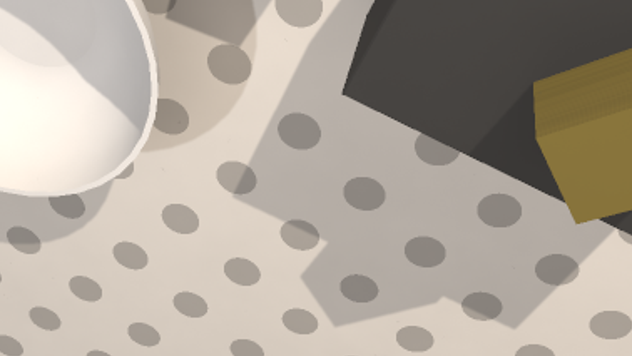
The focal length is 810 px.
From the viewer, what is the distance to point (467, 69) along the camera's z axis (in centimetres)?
29.1

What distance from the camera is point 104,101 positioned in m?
0.403

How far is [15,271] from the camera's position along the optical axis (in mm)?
515

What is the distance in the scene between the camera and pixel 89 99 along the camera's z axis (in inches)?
16.06

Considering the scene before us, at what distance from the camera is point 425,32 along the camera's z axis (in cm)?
28.5

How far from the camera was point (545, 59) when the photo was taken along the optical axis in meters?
0.283

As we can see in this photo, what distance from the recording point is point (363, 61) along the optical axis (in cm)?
29.7

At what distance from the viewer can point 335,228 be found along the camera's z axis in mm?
442

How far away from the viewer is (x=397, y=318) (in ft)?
1.557
